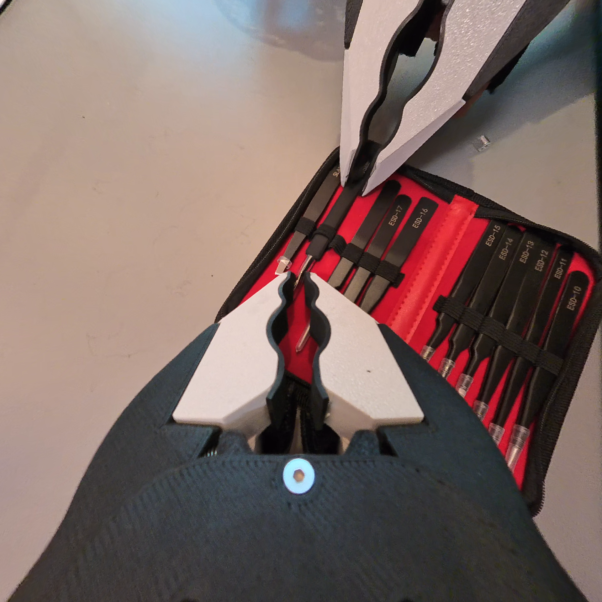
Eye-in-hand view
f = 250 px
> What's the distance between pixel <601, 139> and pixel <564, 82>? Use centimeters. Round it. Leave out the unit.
6
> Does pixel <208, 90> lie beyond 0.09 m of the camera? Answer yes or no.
yes
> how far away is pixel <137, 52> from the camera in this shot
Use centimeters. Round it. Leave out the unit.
21
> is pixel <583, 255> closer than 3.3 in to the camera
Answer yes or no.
no
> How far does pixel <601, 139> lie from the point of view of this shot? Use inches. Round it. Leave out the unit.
7
